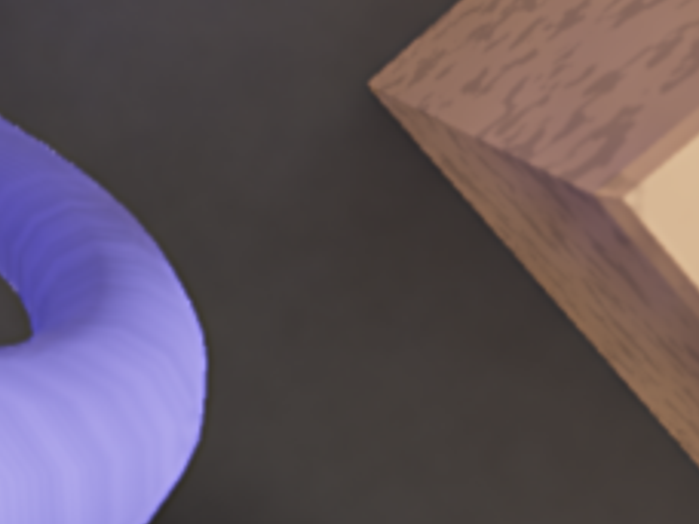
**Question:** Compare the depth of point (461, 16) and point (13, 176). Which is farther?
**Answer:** point (461, 16)

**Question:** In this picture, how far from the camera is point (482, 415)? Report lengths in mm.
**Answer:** approximately 140 millimeters

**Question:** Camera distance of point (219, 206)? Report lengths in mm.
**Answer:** approximately 131 millimeters

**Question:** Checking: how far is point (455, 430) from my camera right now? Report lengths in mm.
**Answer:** approximately 140 millimeters

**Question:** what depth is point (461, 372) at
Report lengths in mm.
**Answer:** approximately 139 millimeters

